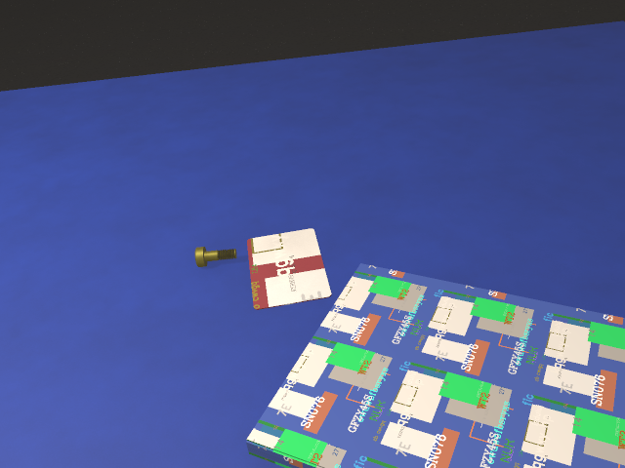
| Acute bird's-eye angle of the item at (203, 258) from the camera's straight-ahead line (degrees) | 88 |
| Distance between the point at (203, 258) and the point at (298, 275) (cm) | 7.2 |
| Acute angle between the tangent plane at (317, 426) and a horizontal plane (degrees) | 0 |
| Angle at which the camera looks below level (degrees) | 34 |
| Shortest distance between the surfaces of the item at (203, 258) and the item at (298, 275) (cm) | 0.9 |
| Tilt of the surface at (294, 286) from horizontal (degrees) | 0 |
